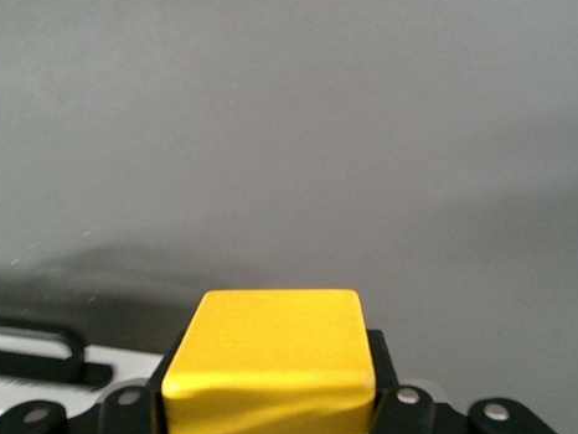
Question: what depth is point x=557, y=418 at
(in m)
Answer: Depth: 0.501 meters.

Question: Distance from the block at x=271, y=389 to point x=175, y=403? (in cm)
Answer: They're about 2.2 centimeters apart.

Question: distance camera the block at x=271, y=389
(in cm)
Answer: Around 10.9 centimeters.

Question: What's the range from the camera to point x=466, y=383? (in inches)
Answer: It's roughly 19.4 inches from the lens.

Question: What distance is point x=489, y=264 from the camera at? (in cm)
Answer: It's roughly 45.5 centimeters from the lens.

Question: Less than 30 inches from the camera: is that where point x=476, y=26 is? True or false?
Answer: true

